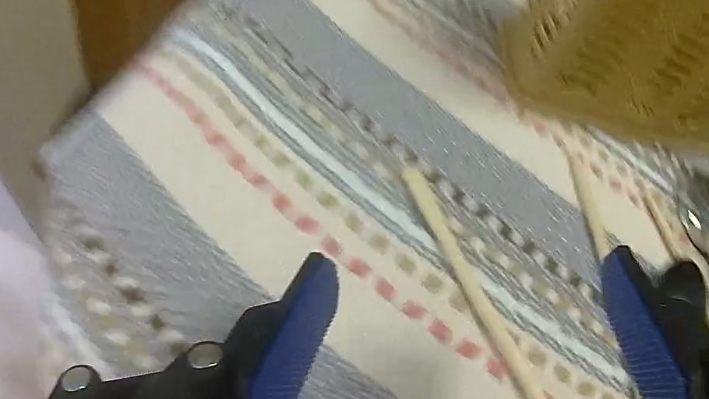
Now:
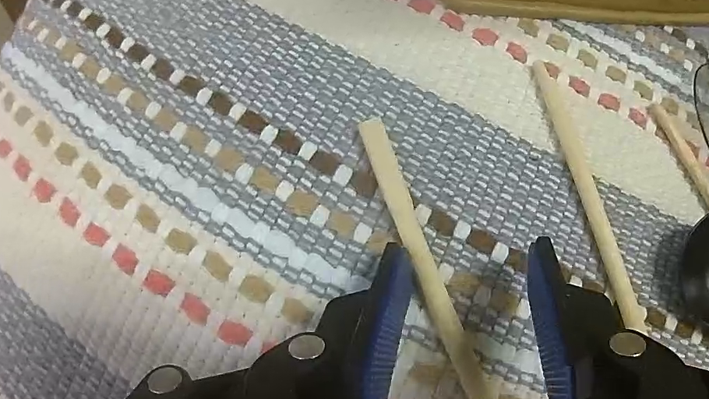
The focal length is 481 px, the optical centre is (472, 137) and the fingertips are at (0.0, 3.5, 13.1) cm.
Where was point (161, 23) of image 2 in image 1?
[325, 61]
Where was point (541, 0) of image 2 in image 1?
[579, 110]
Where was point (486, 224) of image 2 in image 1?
[532, 238]
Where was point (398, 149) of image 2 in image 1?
[480, 180]
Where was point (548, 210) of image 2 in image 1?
[572, 240]
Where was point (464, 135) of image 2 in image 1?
[522, 183]
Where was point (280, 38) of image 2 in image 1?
[408, 95]
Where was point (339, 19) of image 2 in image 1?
[447, 93]
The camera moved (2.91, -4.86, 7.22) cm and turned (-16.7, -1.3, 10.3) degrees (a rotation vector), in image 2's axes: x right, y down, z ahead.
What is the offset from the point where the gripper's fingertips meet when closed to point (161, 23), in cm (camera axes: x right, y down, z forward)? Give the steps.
Same point in image 1: (325, 61)
Lens distortion: too large to triangulate
Estimated depth: about 13.9 cm
Right of the camera: about -10.9 cm
Down from the camera: about -4.0 cm
From the fingertips = (right, down, depth) - fingertips = (-10.9, -4.0, 13.9) - (0.0, 3.5, 13.1) = (-10.9, -7.5, 0.8) cm
Would closing now pinch that exact spot? no
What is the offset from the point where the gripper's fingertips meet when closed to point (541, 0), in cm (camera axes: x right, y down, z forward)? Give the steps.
Same point in image 1: (579, 110)
Lens distortion: too large to triangulate
Estimated depth: about 17.7 cm
Right of the camera: about 2.6 cm
Down from the camera: about -5.2 cm
From the fingertips = (right, down, depth) - fingertips = (2.6, -5.2, 17.7) - (0.0, 3.5, 13.1) = (2.6, -8.7, 4.6) cm
Would closing now pinch that exact spot? no
